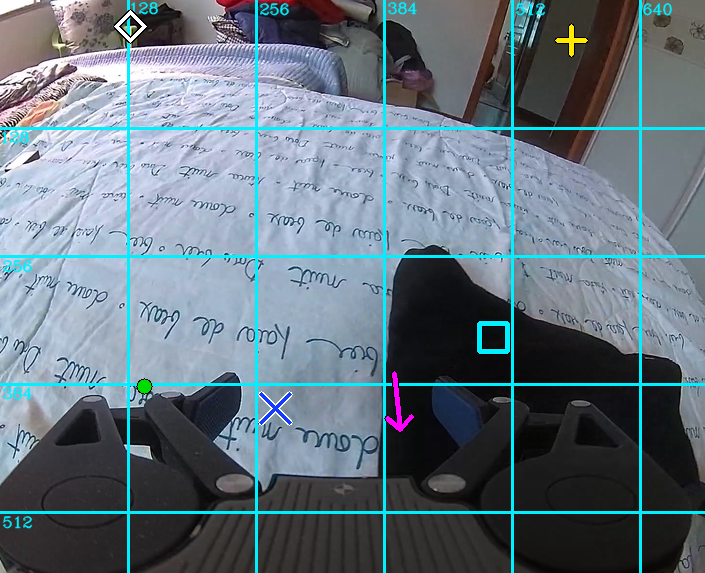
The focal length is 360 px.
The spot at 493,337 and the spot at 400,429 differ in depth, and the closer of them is the spot at 400,429.
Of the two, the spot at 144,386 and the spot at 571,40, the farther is the spot at 571,40.
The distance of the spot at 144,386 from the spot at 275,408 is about 3.4 inches.
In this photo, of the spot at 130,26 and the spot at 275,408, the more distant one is the spot at 130,26.
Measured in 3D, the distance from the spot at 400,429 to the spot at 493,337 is 4.3 inches.
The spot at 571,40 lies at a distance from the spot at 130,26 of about 163.0 inches.
